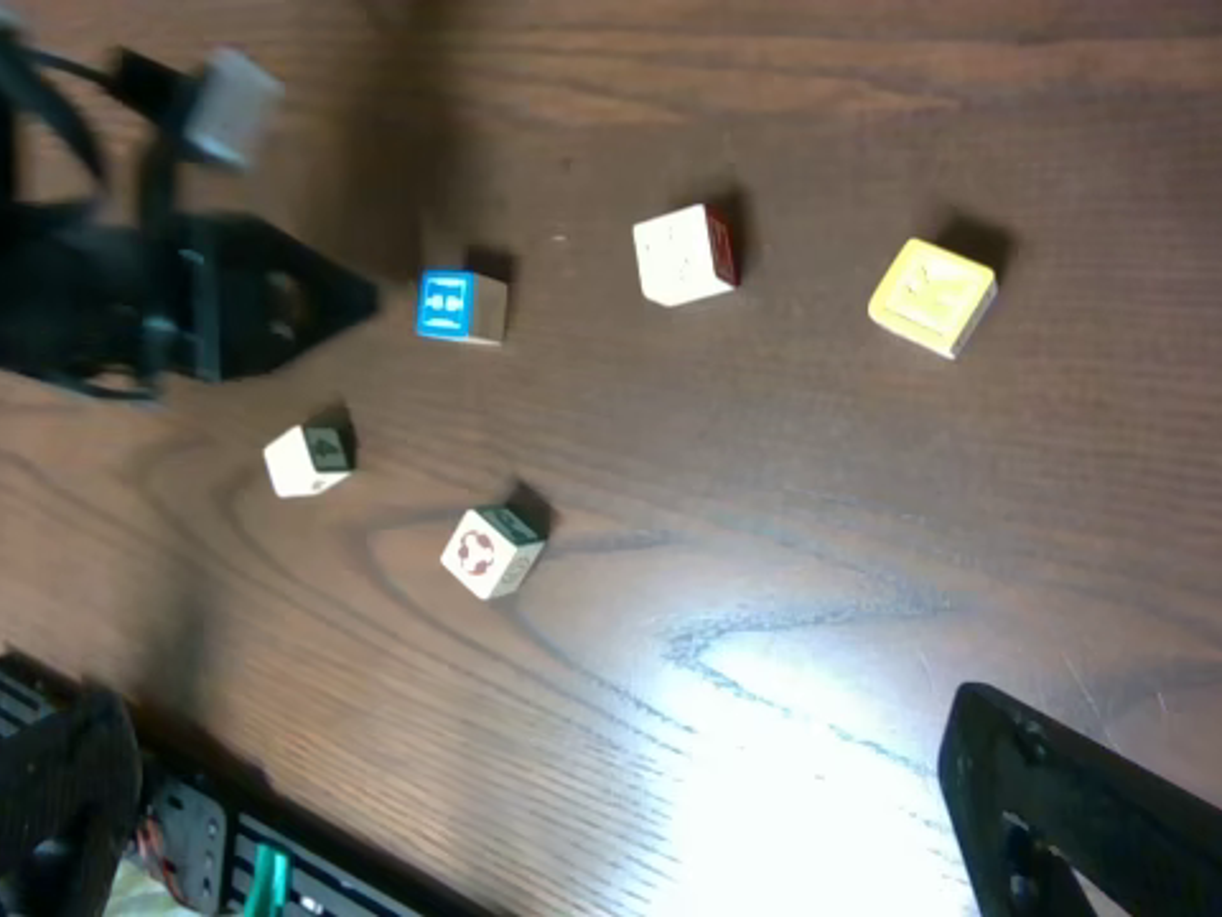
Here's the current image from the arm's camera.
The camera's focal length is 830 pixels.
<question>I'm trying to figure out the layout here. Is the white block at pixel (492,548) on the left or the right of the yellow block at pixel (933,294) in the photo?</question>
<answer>Left</answer>
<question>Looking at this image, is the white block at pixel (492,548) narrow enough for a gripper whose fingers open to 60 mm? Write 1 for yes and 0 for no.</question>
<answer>1</answer>
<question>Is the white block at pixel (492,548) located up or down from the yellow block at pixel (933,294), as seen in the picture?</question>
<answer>Down</answer>
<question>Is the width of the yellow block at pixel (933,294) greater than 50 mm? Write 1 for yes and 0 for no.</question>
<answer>0</answer>
